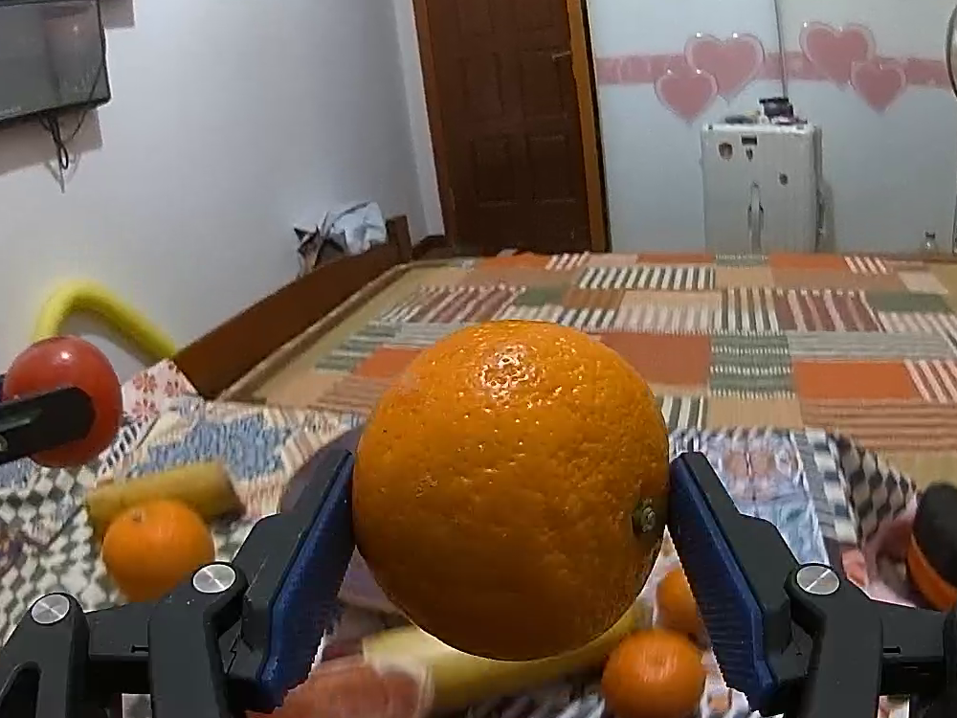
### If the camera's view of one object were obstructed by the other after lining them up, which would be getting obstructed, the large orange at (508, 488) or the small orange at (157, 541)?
the small orange

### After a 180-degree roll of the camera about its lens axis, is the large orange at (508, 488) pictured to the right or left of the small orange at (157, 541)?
left

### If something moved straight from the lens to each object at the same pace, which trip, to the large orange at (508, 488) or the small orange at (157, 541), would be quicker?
the large orange

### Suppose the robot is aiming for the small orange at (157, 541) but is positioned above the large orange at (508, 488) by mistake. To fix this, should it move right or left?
left

